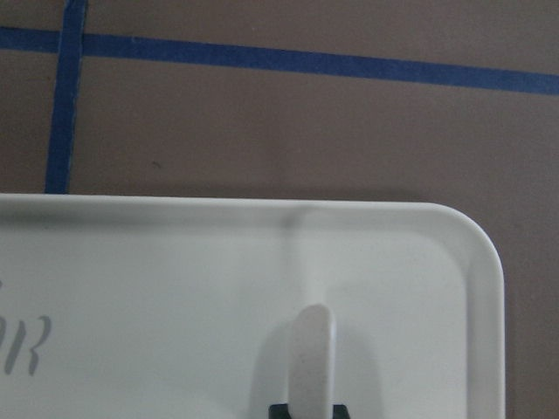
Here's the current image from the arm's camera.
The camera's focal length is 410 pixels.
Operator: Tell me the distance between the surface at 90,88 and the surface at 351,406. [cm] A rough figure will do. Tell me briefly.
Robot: Roughly 17 cm.
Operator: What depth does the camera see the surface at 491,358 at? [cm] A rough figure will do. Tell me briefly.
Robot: I'd estimate 17 cm.
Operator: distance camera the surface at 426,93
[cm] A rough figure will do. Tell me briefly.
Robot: About 18 cm from the camera.
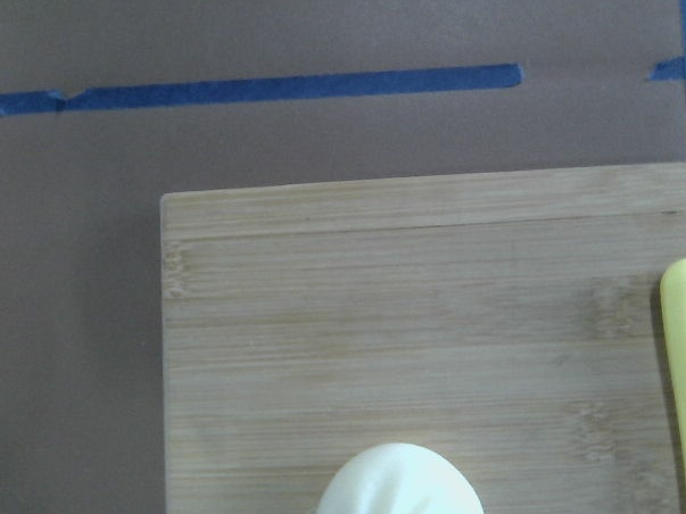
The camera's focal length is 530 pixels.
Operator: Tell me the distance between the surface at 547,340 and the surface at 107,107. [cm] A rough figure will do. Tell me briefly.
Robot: Roughly 20 cm.
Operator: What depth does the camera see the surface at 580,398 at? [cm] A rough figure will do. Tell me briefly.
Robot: I'd estimate 19 cm.
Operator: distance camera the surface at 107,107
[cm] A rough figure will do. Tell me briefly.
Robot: About 23 cm from the camera.
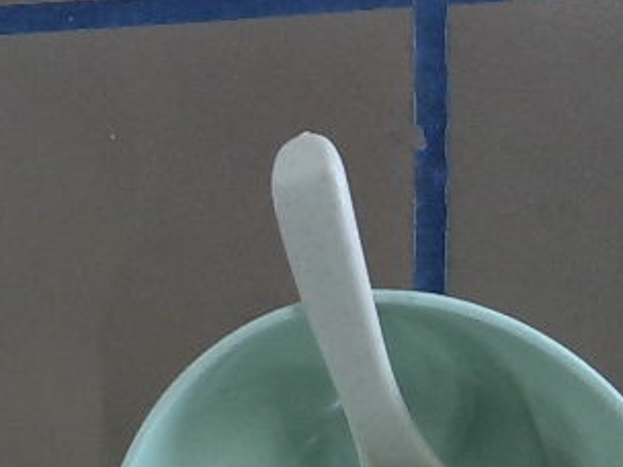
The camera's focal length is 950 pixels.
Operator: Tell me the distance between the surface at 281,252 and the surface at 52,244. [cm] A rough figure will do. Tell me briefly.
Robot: Roughly 7 cm.
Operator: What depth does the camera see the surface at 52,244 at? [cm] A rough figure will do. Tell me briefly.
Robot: I'd estimate 29 cm.
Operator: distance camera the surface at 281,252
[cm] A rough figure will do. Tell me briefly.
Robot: About 28 cm from the camera.
